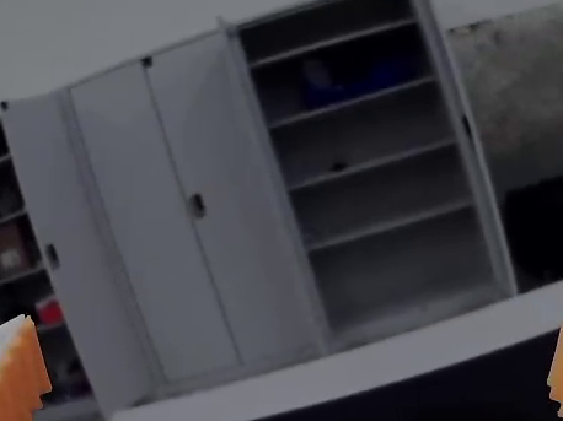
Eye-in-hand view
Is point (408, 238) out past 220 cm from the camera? Yes.
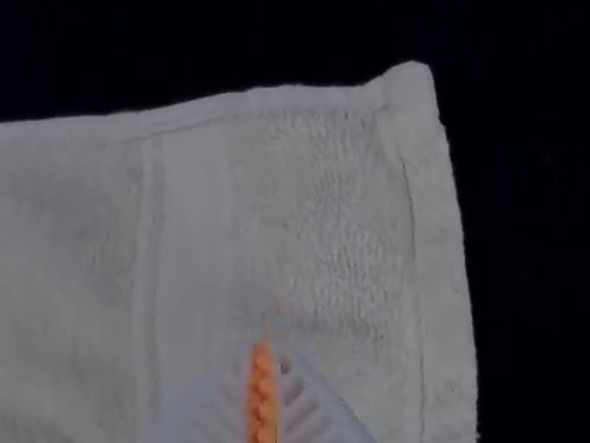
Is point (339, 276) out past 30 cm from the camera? No.
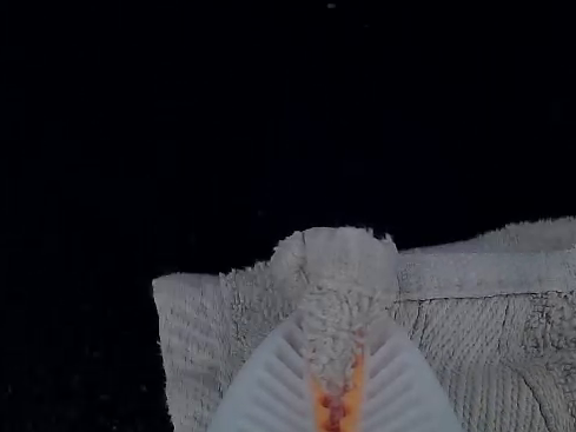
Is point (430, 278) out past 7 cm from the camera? Yes.
